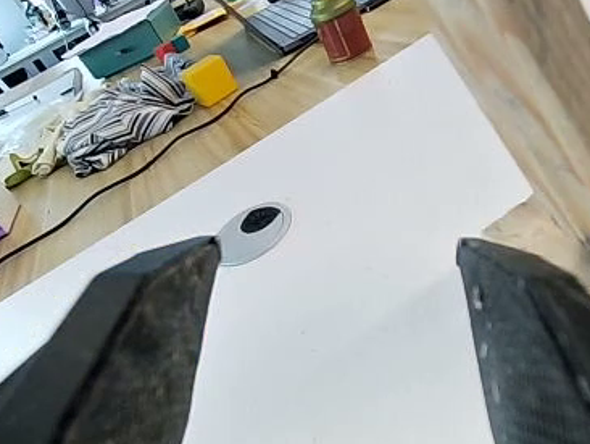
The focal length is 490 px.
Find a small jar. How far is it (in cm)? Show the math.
Location: (337, 21)
Edge pixels: (317, 33), (358, 14)
Apparent size = √((358 - 317)² + (33 - 14)²) = 45 px
Actual size ≈ 4.9 cm
Depth = focal length · actual size / apparent size = 490 · 4.9 / 45 = 53.4 cm
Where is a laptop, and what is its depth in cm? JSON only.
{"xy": [299, 33], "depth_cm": 68.8}
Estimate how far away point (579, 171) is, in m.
0.131
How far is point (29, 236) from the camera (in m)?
0.527
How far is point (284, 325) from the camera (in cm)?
24.9
